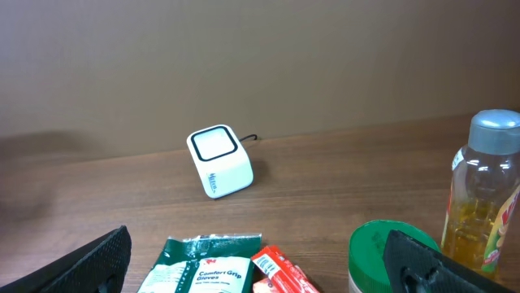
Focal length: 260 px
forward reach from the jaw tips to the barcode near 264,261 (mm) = 131
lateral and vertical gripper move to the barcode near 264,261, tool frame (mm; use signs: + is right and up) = [7, -156]
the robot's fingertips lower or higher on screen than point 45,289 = higher
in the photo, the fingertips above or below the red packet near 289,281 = above
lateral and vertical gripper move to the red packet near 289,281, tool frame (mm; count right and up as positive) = [30, -150]
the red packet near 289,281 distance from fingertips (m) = 0.184
